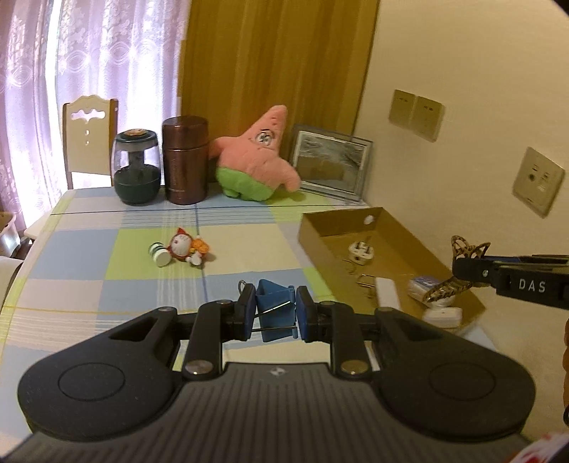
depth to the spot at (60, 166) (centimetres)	112.4
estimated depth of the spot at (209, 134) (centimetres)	63.3
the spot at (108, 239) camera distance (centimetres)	45.7
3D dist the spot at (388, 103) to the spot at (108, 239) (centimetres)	73.3
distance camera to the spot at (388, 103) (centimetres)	60.5
